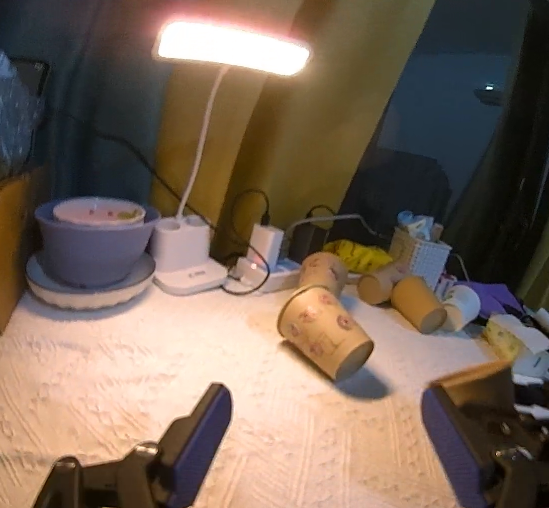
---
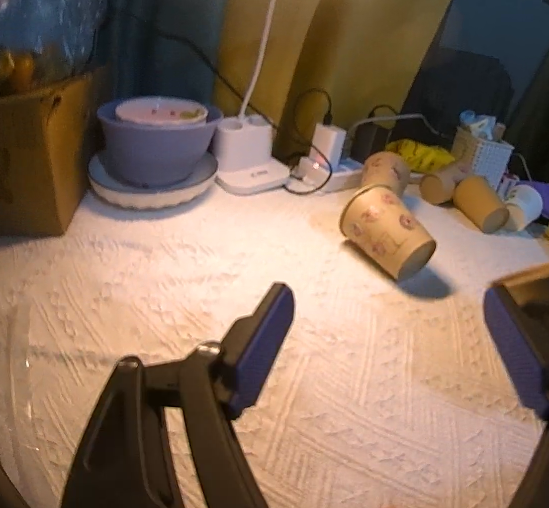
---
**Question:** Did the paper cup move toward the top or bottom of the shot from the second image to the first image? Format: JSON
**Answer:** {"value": "bottom"}

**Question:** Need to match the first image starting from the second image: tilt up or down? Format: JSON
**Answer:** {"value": "up"}

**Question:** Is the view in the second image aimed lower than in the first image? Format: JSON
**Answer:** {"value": "yes"}

